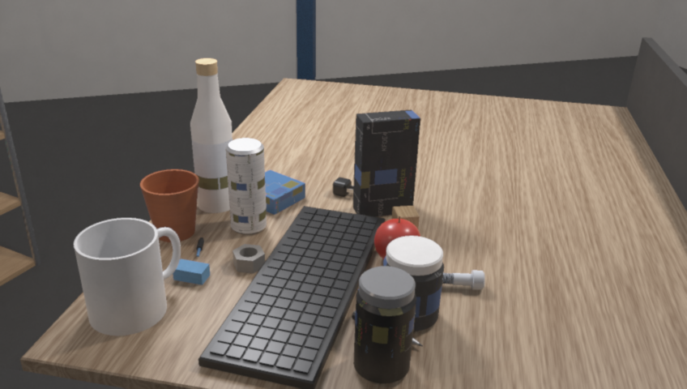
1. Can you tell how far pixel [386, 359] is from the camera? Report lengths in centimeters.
65.5
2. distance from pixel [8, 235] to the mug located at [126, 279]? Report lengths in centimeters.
162.8
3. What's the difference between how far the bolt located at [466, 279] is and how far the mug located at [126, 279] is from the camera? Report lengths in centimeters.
11.7
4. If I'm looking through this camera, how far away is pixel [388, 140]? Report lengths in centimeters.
93.8
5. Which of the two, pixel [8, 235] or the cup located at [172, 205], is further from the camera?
pixel [8, 235]
